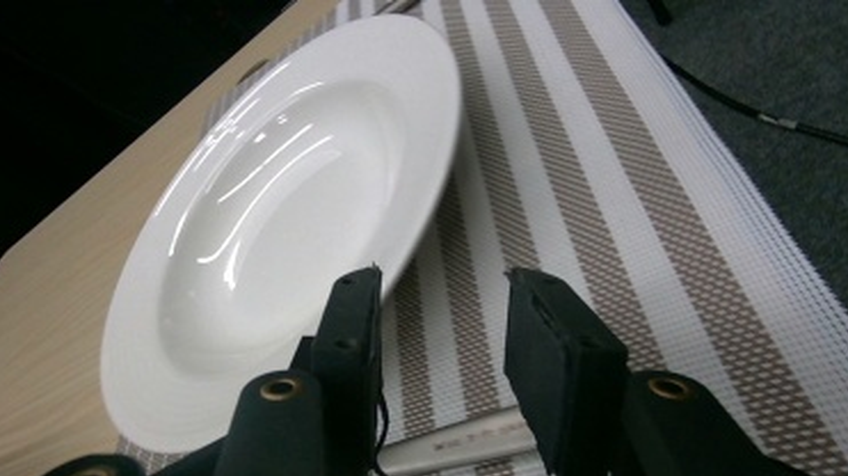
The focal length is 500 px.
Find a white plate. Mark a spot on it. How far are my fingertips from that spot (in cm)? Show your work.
Where the fingertips would meet: at (440, 303), depth: about 11.2 cm
White plate: at (300, 200), depth: about 26.2 cm
Ahead = object depth - fingertip depth = 26.2 - 11.2 = 15.0 cm
Right of the fingertips: about -6.2 cm
Down from the fingertips: about -4.5 cm
Total distance = sqrt(ahead^2 + right^2 + down^2) = sqrt(15.0^2 + (-6.2)^2 + (-4.5)^2) = 16.8 cm
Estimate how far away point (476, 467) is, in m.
0.141
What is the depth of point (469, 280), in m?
0.175
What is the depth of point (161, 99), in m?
1.662
